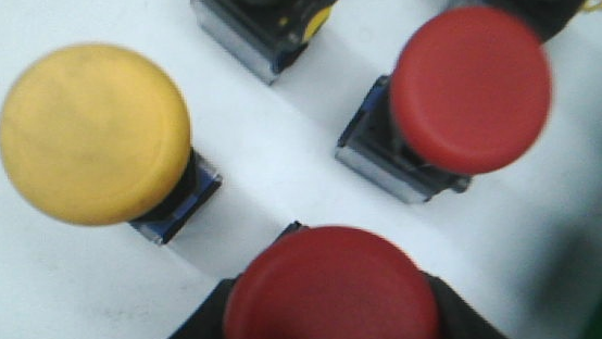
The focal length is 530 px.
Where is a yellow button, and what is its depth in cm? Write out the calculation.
Pixel: (95, 124)
Edges: (94, 45), (94, 224)
Apparent span = 224 - 45 = 179 px
Real span ≈ 3.7 cm
Distance from the camera = focal length · real span / apparent span = 530 · 3.7 / 179 = 11.0 cm
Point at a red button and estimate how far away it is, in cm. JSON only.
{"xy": [331, 330], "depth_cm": 9.6}
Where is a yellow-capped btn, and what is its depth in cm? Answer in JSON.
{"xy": [262, 4], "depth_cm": 14.8}
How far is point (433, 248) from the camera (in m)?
0.194
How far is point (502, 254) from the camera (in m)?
0.197
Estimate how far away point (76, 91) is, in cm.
11.0
